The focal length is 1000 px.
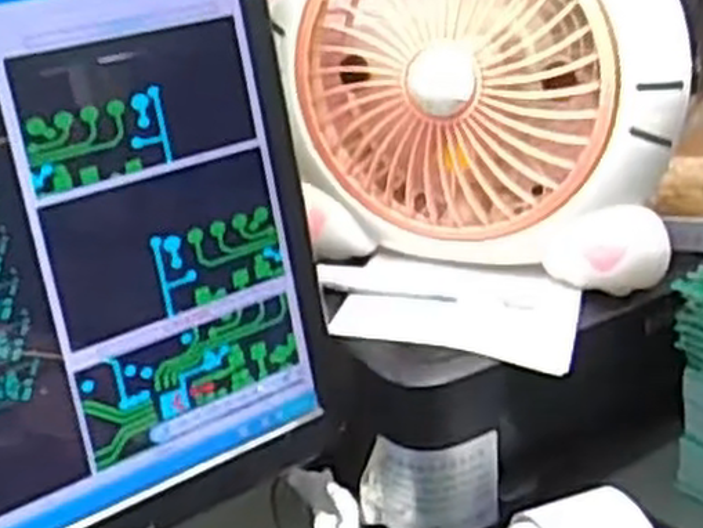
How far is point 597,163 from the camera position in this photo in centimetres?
55.7

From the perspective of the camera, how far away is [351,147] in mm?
623

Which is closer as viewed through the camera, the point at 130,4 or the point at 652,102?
the point at 130,4

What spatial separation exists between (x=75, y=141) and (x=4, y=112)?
3.6 centimetres

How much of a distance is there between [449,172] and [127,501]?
25.8 centimetres

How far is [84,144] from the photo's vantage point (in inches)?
18.72

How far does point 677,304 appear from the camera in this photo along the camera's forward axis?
1.930 feet

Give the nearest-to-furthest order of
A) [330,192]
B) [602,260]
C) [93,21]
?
[93,21]
[602,260]
[330,192]

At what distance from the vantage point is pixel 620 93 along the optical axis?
1.757 ft

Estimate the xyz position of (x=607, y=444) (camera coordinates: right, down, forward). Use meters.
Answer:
(0.155, 0.109, 0.618)

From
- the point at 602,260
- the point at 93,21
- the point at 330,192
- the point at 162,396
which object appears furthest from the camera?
the point at 330,192

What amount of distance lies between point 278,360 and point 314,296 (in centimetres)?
3.9

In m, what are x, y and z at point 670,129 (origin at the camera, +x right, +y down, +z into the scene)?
(0.177, -0.075, 0.547)

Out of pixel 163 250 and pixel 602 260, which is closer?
pixel 163 250

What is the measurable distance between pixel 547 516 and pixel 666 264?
0.157 m

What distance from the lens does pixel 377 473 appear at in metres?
0.572

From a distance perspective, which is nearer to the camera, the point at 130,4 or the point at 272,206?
the point at 130,4

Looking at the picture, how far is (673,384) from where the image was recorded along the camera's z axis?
60.9cm

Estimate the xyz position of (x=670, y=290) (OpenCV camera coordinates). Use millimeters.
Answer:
(185, 15, 580)

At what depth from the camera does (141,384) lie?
0.511 meters

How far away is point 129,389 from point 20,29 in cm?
18.1

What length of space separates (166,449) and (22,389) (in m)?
0.083

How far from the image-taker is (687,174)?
67.5 centimetres
